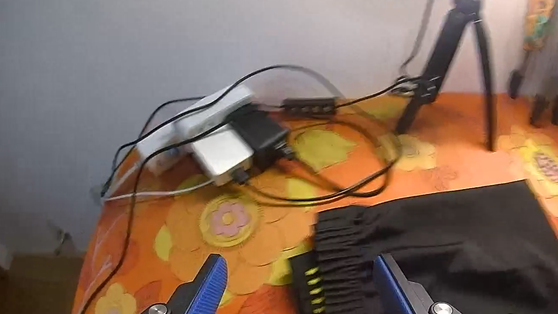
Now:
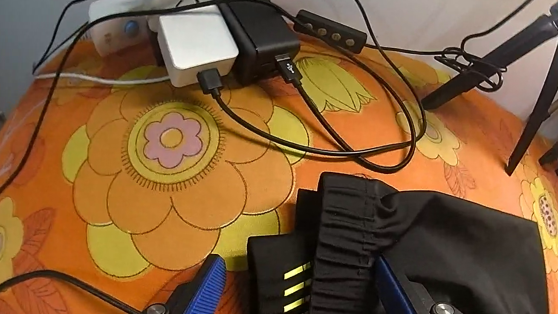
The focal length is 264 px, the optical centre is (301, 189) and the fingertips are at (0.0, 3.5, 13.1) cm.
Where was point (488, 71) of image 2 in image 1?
[424, 87]
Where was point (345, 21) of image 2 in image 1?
[318, 93]
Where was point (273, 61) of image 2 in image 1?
[274, 149]
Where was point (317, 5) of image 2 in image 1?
[295, 89]
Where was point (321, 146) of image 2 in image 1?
[323, 194]
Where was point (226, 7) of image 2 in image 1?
[234, 123]
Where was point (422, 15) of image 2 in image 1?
[378, 58]
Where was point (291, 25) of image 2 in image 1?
[279, 117]
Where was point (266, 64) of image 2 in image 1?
[272, 152]
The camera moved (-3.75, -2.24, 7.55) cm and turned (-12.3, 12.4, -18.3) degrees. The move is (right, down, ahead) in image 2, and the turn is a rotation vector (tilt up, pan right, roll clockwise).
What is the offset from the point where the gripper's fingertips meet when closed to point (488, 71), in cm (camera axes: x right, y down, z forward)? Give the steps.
In image 1: (424, 87)
Lens distortion: too large to triangulate
Depth by eye ≈ 15.9 cm
Right of the camera ≈ 15.3 cm
Down from the camera ≈ -9.7 cm
From the fingertips = (right, down, depth) - fingertips = (15.3, -9.7, 15.9) - (0.0, 3.5, 13.1) = (15.3, -13.2, 2.8) cm
Between the fingers? no
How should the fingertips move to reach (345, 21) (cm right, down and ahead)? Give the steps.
In image 1: (318, 93)
Lens distortion: too large to triangulate
Depth by eye ≈ 22.7 cm
Right of the camera ≈ 4.5 cm
Down from the camera ≈ -17.2 cm
From the fingertips = (right, down, depth) - fingertips = (4.5, -17.2, 22.7) - (0.0, 3.5, 13.1) = (4.5, -20.7, 9.6) cm
Between the fingers? no
